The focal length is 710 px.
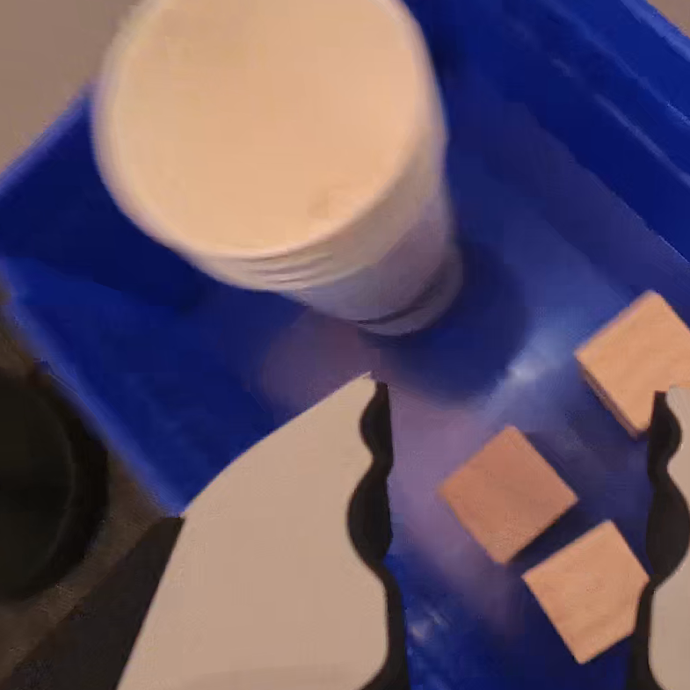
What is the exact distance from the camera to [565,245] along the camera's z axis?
1.020 feet

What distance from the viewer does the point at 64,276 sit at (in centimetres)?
31.7

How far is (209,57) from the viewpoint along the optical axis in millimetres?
228

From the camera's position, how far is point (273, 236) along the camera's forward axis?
206 mm

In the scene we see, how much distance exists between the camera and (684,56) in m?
0.213

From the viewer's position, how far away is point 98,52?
1.393 ft

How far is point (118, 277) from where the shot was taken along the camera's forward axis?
336 mm

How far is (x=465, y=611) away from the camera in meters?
0.287
